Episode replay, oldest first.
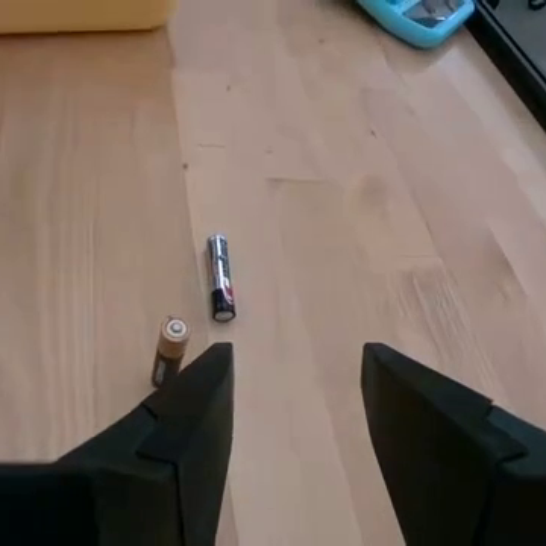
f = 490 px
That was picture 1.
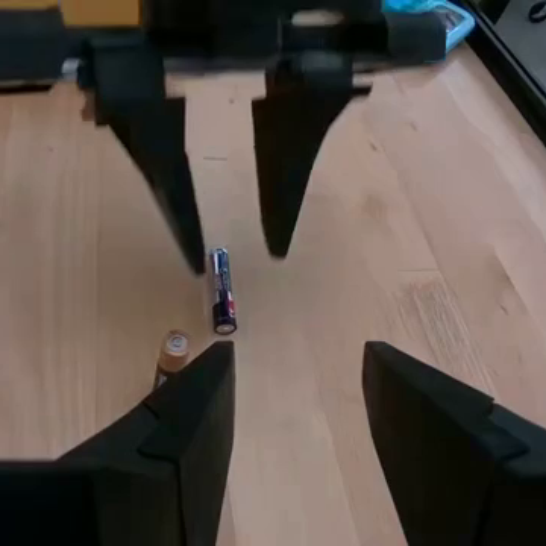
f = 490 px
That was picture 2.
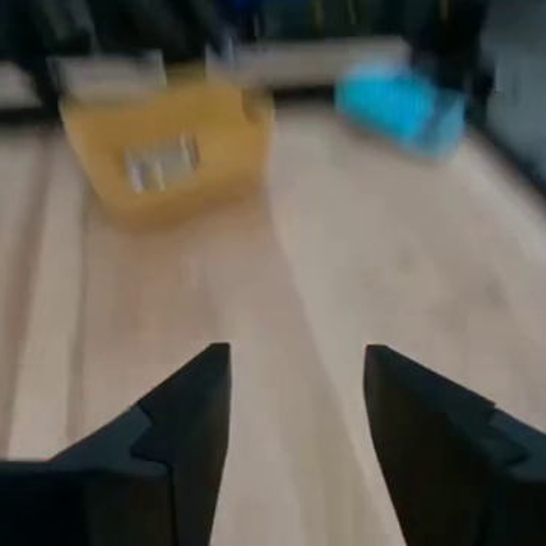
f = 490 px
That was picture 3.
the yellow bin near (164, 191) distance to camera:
46.1 cm.
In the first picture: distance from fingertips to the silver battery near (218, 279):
11.9 cm.
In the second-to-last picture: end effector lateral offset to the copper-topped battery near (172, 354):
Left: 3.8 cm.
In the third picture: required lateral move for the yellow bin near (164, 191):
Left.
